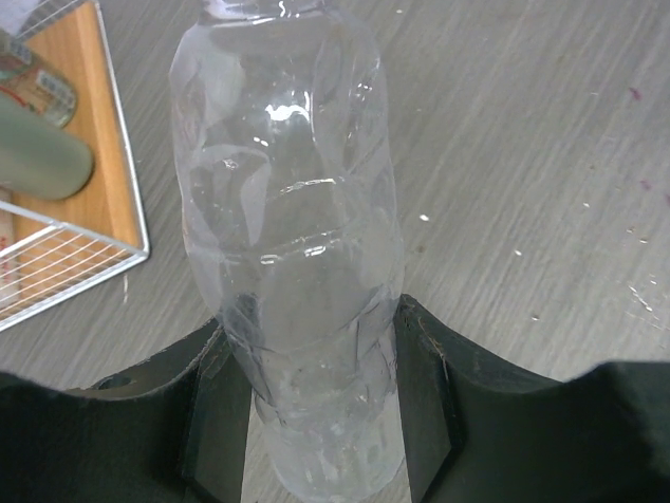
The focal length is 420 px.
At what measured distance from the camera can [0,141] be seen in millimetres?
287

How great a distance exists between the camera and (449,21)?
0.308 meters

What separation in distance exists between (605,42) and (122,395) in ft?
1.103

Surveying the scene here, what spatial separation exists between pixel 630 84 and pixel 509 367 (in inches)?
10.51

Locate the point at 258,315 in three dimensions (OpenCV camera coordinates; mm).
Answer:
(-18, 15, 99)

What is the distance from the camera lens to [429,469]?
8.6 cm

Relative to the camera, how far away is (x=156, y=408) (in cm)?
5.7

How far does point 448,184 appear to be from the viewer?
27.6cm

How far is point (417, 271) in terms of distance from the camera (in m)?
0.268

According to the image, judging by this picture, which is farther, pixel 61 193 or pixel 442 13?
pixel 61 193

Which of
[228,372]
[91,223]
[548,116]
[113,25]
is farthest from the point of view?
[113,25]

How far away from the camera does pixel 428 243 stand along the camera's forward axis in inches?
10.64

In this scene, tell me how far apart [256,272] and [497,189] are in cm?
21.4

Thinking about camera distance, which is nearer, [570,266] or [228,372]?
[228,372]

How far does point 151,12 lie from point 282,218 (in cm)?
42.3

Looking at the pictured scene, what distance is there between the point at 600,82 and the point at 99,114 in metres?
0.399

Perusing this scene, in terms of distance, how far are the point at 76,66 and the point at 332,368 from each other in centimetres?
43.8

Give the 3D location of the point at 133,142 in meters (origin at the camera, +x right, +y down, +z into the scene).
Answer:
(-0.180, -0.098, 0.369)

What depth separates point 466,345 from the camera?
9.5 cm

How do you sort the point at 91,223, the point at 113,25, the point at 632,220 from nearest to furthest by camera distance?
1. the point at 632,220
2. the point at 91,223
3. the point at 113,25

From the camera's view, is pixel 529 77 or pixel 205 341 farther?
pixel 529 77

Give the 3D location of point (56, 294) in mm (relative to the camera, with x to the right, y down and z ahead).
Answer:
(-232, 36, 342)

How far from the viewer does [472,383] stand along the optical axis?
6.8 centimetres
